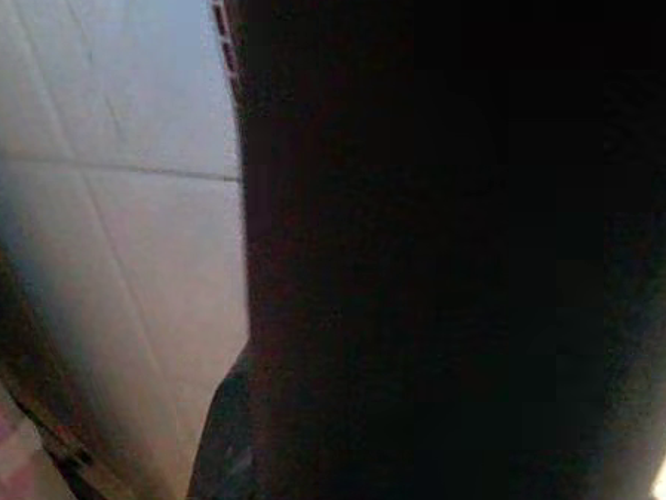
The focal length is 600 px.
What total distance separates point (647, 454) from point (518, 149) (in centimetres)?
4.0

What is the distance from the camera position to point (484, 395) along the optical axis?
6.9cm

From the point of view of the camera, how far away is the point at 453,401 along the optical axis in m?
0.070

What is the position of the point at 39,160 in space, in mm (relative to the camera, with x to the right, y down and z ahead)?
(-231, -70, 466)

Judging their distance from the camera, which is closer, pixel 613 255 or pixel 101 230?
pixel 613 255

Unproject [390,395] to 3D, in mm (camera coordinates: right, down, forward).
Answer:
(7, 17, 70)

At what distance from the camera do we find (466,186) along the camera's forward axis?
0.214 feet

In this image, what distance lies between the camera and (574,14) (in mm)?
63

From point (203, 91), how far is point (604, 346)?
12.00 inches

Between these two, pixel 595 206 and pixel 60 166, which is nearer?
pixel 595 206

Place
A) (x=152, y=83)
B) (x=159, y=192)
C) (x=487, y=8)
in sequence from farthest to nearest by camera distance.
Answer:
(x=159, y=192) > (x=152, y=83) > (x=487, y=8)

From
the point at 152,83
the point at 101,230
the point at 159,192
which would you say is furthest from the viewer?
the point at 101,230

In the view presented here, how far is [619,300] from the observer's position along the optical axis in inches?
2.65

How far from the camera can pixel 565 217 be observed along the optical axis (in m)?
0.065

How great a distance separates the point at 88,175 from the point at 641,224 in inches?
17.32

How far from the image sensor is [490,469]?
2.79 inches

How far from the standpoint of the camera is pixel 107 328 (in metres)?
0.576

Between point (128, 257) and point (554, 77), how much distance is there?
45.9 centimetres

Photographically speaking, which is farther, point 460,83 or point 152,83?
point 152,83

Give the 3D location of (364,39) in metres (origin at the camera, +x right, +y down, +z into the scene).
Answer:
(0.003, -0.023, 0.064)

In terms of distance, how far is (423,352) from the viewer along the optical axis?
0.069 m

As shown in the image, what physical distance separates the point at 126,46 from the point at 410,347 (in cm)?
33.4

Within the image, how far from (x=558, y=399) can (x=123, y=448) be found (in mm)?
751
